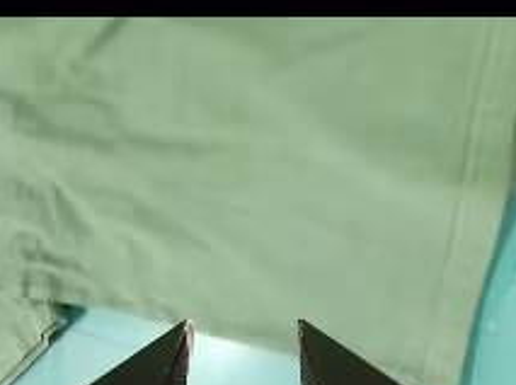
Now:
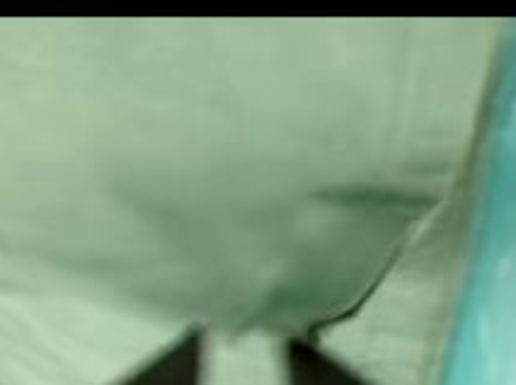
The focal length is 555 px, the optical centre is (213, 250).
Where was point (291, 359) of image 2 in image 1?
on the gripper
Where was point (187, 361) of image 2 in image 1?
on the gripper
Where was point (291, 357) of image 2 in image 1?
on the gripper
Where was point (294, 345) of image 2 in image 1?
on the gripper
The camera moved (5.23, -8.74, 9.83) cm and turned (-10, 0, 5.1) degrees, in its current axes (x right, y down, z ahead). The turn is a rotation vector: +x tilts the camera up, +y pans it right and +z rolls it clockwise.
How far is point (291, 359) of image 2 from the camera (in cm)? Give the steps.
Same point in image 1: it moves with the camera, so can't triangulate
Estimated depth ≈ 13.6 cm
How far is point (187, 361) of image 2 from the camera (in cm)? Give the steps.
Same point in image 1: it moves with the camera, so can't triangulate
Estimated depth ≈ 13.5 cm
